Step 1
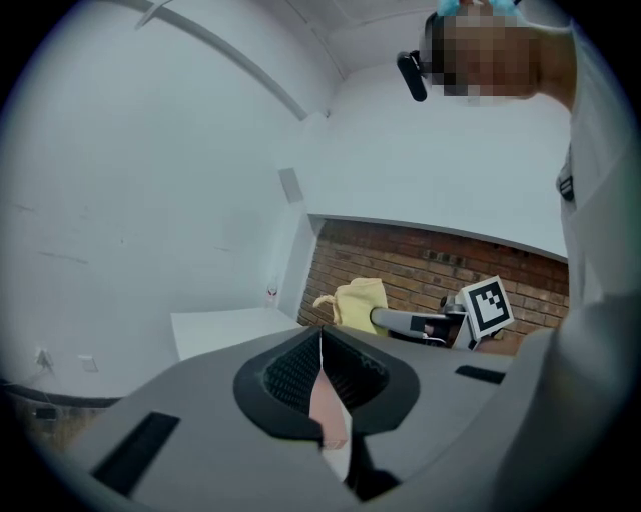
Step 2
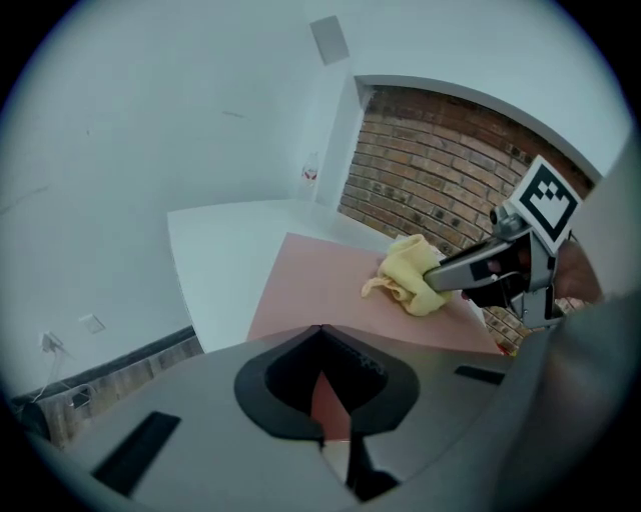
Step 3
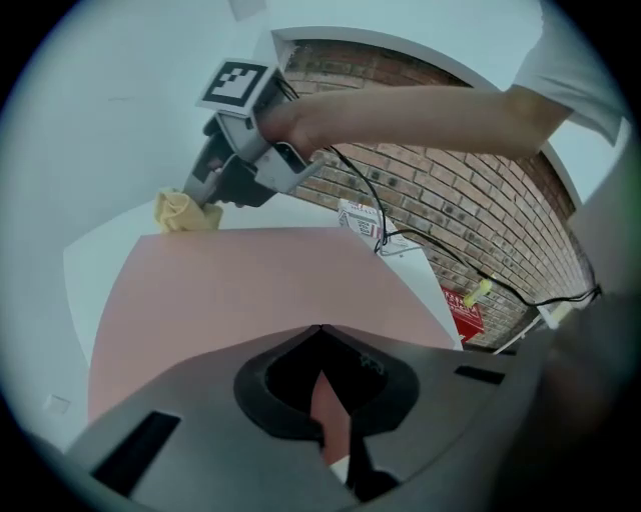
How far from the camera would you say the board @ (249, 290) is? Estimated at 13.0 cm.
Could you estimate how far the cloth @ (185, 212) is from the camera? Roughly 14.4 cm.
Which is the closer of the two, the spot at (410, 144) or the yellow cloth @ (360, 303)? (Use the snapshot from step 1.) I'd say the yellow cloth @ (360, 303).
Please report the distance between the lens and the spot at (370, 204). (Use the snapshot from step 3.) The spot at (370, 204) sits about 63.2 cm away.
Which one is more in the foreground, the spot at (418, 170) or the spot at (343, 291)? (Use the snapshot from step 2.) the spot at (343, 291)
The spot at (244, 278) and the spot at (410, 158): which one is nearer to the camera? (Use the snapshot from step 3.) The spot at (244, 278) sits closer.
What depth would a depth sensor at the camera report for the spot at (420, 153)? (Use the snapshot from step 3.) The depth is 47.0 cm.
